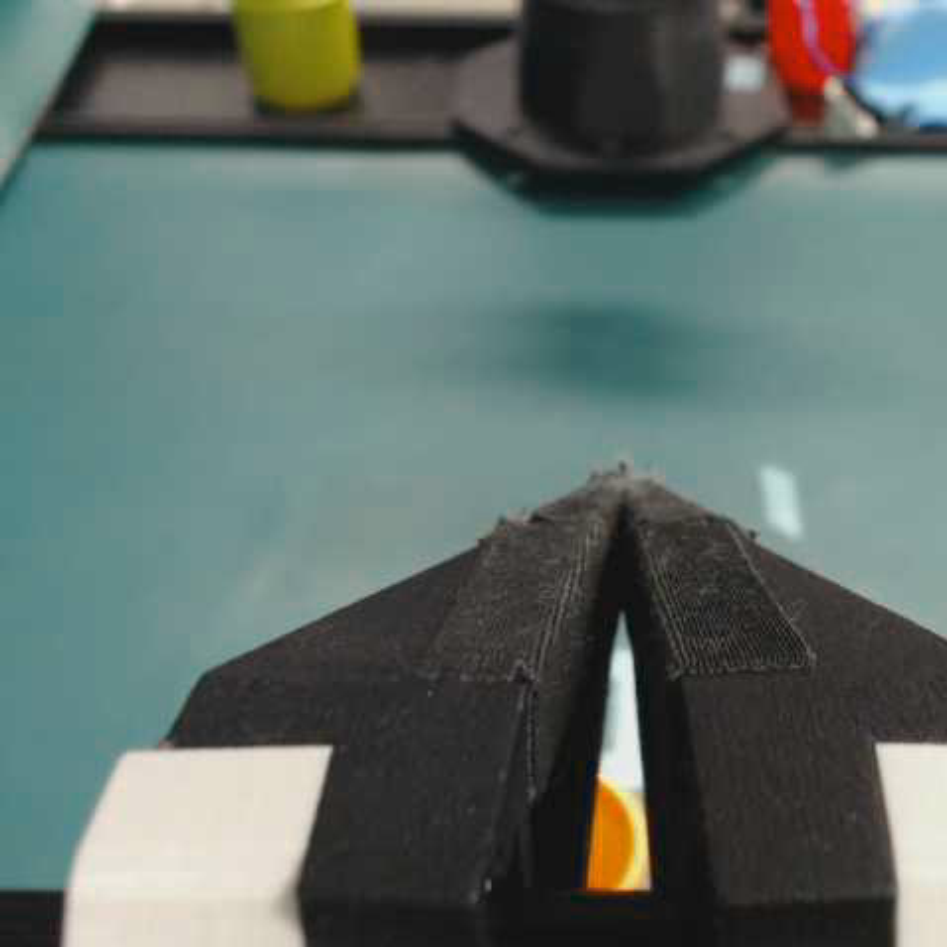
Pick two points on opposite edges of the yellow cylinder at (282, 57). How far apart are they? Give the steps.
Physical span: about 8.0 cm
Opposite edges: (240, 57), (359, 57)
Span in pixels = 359 - 240 = 119 px
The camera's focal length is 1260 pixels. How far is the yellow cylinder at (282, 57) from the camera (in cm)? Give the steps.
Distance = focal length * physical span / span in pixels = 1260 * 8.0 / 119 = 84.7 cm
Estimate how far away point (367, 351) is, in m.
0.649
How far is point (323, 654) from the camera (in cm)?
7.4
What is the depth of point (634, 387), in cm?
63.2
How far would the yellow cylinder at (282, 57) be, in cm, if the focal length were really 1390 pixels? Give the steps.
Distance = focal length * physical span / span in pixels = 1390 * 8.0 / 119 = 93.4 cm
